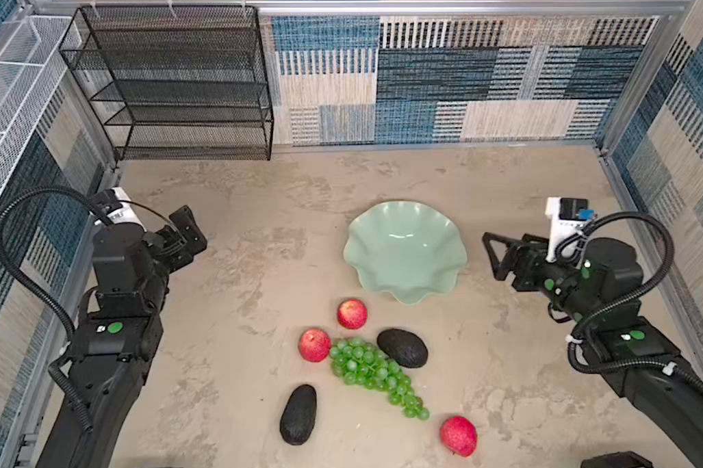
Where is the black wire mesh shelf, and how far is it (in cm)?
(156, 81), 112.5 cm
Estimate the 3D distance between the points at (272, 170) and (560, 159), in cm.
67.4
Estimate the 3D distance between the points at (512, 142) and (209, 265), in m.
0.775
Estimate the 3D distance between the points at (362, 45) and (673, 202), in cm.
70.3
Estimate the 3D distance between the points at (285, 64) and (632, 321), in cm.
79.6
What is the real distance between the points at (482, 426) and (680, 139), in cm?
67.3
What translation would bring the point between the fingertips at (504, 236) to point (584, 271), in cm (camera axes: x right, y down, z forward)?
4.0, 3.1, -18.2
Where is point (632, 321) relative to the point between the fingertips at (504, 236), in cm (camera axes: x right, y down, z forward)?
10.0, 9.2, -18.1
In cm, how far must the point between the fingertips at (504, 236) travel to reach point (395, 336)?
25.3
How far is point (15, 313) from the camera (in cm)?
90.4
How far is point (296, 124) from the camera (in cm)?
122.5
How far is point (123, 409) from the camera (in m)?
0.526
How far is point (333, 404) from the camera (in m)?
0.861
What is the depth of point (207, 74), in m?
1.109
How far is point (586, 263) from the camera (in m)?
0.634
